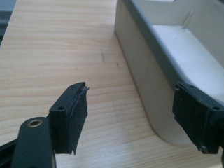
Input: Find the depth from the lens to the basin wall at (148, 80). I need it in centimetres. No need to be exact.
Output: about 17 cm
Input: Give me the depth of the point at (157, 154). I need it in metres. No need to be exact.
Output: about 0.16 m
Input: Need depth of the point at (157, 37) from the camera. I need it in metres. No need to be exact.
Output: about 0.14 m
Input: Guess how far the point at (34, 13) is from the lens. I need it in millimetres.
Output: about 301 mm
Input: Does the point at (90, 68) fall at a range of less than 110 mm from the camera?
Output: no
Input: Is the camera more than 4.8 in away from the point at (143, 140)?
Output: yes
